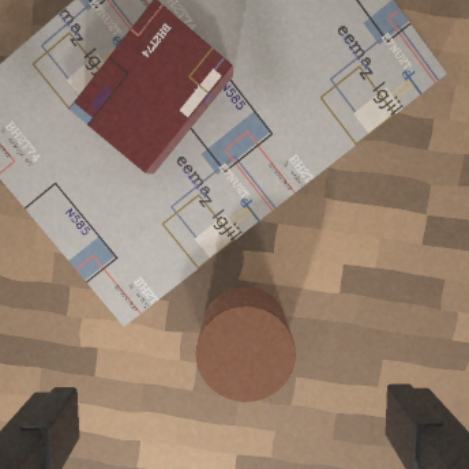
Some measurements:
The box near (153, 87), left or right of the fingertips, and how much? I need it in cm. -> 4.1 centimeters to the left
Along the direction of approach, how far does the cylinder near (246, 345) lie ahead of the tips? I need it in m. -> around 0.080 meters
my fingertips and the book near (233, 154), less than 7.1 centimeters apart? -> no
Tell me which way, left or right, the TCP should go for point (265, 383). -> right
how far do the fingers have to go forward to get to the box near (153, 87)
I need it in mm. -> around 87 millimeters
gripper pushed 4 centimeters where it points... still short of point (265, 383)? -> yes
